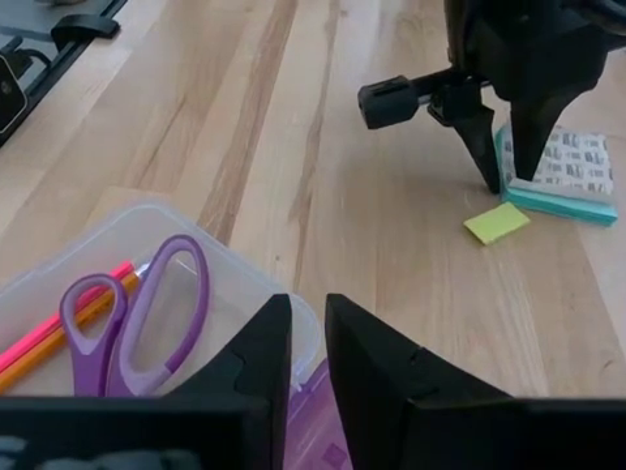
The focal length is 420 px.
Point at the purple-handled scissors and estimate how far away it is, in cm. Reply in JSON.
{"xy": [104, 376], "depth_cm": 19.9}
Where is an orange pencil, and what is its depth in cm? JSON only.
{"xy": [4, 380], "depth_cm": 20.3}
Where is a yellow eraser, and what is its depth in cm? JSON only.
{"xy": [500, 221], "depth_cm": 28.4}
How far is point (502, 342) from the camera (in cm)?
23.5
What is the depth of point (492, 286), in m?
0.26
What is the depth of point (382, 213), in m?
0.29
